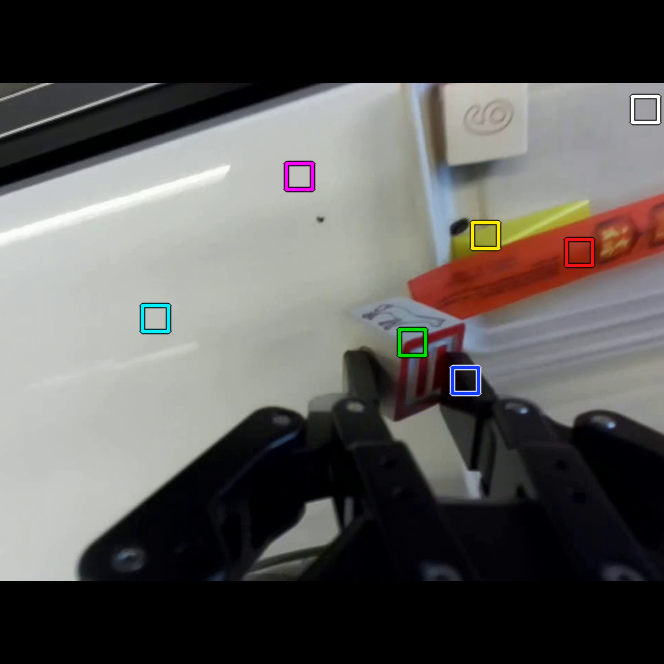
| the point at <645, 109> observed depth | 229 millimeters |
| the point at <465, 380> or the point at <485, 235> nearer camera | the point at <465, 380> |
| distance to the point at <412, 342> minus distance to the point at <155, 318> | -133 millimeters |
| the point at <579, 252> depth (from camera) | 232 millimeters |
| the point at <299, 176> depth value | 251 millimeters |
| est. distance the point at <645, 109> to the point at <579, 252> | 68 millimeters |
